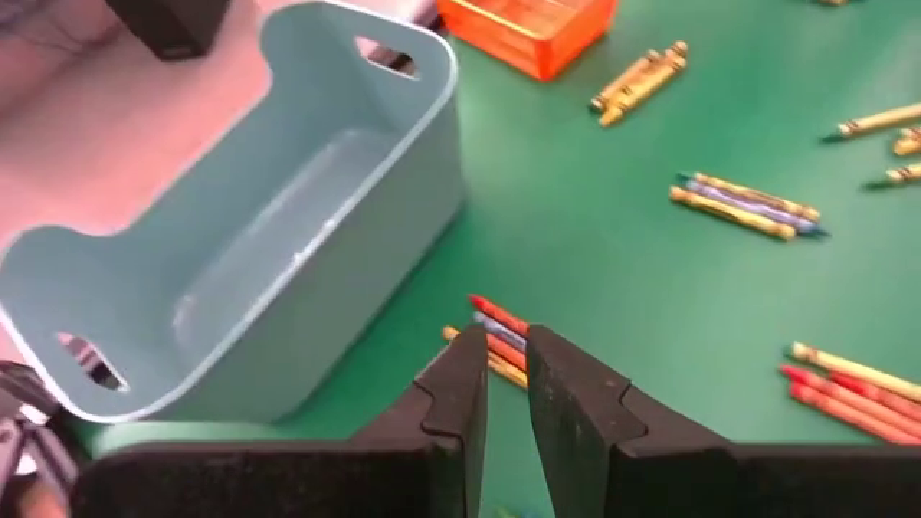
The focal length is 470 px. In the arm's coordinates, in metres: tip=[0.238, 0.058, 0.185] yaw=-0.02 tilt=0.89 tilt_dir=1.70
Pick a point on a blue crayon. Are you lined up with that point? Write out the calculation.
Blue crayon: at (510, 337)
Going straight down, the gripper lands at: (541, 459)
Error right in the image ≈ -0.014 m
Error up in the image ≈ 0.074 m
Image right, in the arm's axes = (cos(yaw), sin(yaw)) = (cos(-0.02), sin(-0.02)) = (1.000, -0.020)
Image up, in the arm's axes = (-sin(yaw), cos(yaw)) = (0.020, 1.000)
Move = error right · image right + error up · image up = -0.014 · (1.000, -0.020) + 0.074 · (0.020, 1.000) = (-0.013, 0.074) m
Goal = tip + move = (0.238, 0.058) + (-0.013, 0.074) = (0.225, 0.132) m
Distance to move = √((-0.013)² + 0.074²) = 0.075 m
Lined up (within 0.02 m)? 0.075 ≥ 0.02, so no
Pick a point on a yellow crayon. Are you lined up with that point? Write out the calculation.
Yellow crayon: at (756, 222)
Going straight down, the gripper lands at: (541, 459)
Error right in the image ≈ 0.152 m
Error up in the image ≈ 0.140 m
Image right, in the arm's axes = (cos(yaw), sin(yaw)) = (cos(-0.02), sin(-0.02)) = (1.000, -0.020)
Image up, in the arm's axes = (-sin(yaw), cos(yaw)) = (0.020, 1.000)
Move = error right · image right + error up · image up = 0.152 · (1.000, -0.020) + 0.140 · (0.020, 1.000) = (0.155, 0.137) m
Goal = tip + move = (0.238, 0.058) + (0.155, 0.137) = (0.393, 0.195) m
Distance to move = √(0.155² + 0.137²) = 0.207 m
Lined up (within 0.02 m)? 0.207 ≥ 0.02, so no
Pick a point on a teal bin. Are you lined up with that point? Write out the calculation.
Teal bin: at (222, 300)
Going straight down, the gripper lands at: (541, 459)
Error right in the image ≈ -0.241 m
Error up in the image ≈ 0.122 m
Image right, in the arm's axes = (cos(yaw), sin(yaw)) = (cos(-0.02), sin(-0.02)) = (1.000, -0.020)
Image up, in the arm's axes = (-sin(yaw), cos(yaw)) = (0.020, 1.000)
Move = error right · image right + error up · image up = -0.241 · (1.000, -0.020) + 0.122 · (0.020, 1.000) = (-0.239, 0.127) m
Goal = tip + move = (0.238, 0.058) + (-0.239, 0.127) = (-0.001, 0.185) m
Distance to move = √((-0.239)² + 0.127²) = 0.271 m
Lined up (within 0.02 m)? 0.271 ≥ 0.02, so no
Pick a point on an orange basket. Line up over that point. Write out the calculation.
Orange basket: at (494, 29)
Going straight down, the gripper lands at: (541, 459)
Error right in the image ≈ -0.012 m
Error up in the image ≈ 0.336 m
Image right, in the arm's axes = (cos(yaw), sin(yaw)) = (cos(-0.02), sin(-0.02)) = (1.000, -0.020)
Image up, in the arm's axes = (-sin(yaw), cos(yaw)) = (0.020, 1.000)
Move = error right · image right + error up · image up = -0.012 · (1.000, -0.020) + 0.336 · (0.020, 1.000) = (-0.005, 0.336) m
Goal = tip + move = (0.238, 0.058) + (-0.005, 0.336) = (0.233, 0.394) m
Distance to move = √((-0.005)² + 0.336²) = 0.336 m
Lined up before the move (within 0.02 m)? 0.336 ≥ 0.02, so no
